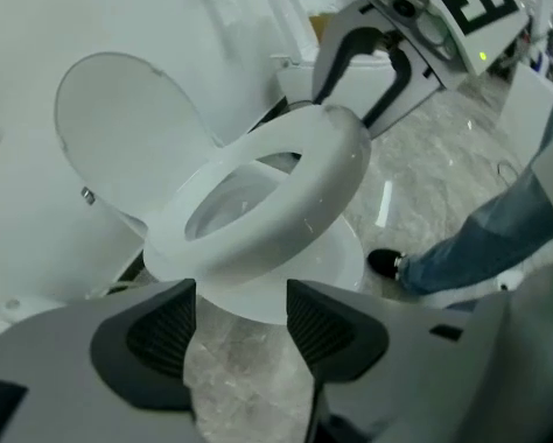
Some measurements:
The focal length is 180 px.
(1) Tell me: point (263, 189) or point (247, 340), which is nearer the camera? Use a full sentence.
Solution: In this photo, of point (263, 189) and point (247, 340), the one closer to the camera is point (263, 189).
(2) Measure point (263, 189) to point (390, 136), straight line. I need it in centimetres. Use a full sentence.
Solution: In the real scene, point (263, 189) and point (390, 136) are separated by 104.3 cm, point to point.
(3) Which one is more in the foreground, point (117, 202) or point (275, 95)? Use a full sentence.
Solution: The nearer to the camera, of point (117, 202) and point (275, 95), is point (117, 202).
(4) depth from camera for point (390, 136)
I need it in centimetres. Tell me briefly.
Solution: From the lens, point (390, 136) is about 99.5 cm away.
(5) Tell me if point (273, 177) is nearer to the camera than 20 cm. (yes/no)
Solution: no
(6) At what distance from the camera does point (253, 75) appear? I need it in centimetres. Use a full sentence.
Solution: Judging by eye, point (253, 75) is 89.1 cm from the camera.
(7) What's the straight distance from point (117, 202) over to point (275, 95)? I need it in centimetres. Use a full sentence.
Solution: The direct distance between point (117, 202) and point (275, 95) works out to 134.0 cm.
